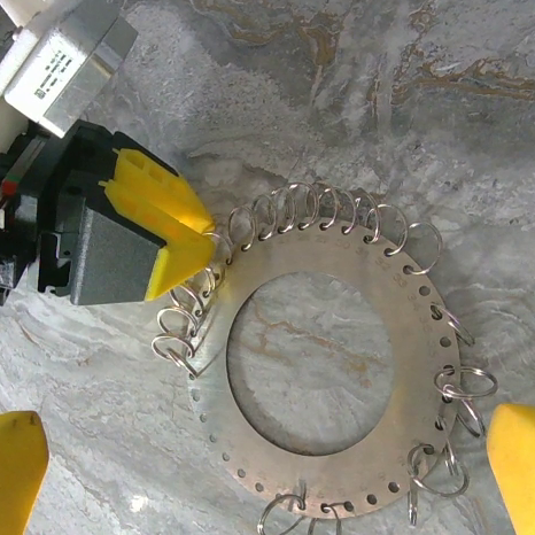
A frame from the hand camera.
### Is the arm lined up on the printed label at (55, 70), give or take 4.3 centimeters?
no

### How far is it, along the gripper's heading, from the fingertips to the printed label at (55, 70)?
Still 9 centimeters.

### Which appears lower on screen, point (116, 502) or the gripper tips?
In the photo, point (116, 502) appears lower than the gripper tips.

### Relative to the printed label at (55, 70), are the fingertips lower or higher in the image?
In the image, the fingertips appear lower than the printed label at (55, 70).

